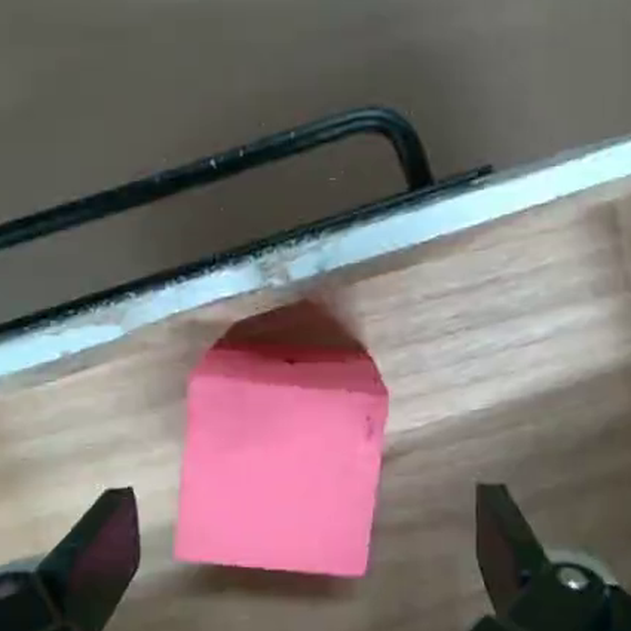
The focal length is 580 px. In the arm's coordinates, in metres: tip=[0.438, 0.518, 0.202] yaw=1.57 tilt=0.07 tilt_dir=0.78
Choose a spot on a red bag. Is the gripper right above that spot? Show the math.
Red bag: pixel (282, 434)
Spot straight below the gripper: (312, 460)
Error right in the picture ≈ -0.009 m
Error up in the picture ≈ 0.008 m
Picture right, in the arm's axes = (cos(yaw), sin(yaw)) = (cos(1.57), sin(1.57)) = (0.001, 1.000)
Picture up, in the arm's axes = (-sin(yaw), cos(yaw)) = (-1.000, 0.001)
Move = error right × picture right + error up × picture up = -0.009 × (0.001, 1.000) + 0.008 × (-1.000, 0.001) = (-0.008, -0.009) m
New position = tip + move = (0.438, 0.518) + (-0.008, -0.009) = (0.430, 0.509) m
Distance to move = √((-0.008)² + (-0.009)²) = 0.012 m
Lined up (within 0.02 m)? 0.012 < 0.02, so yes
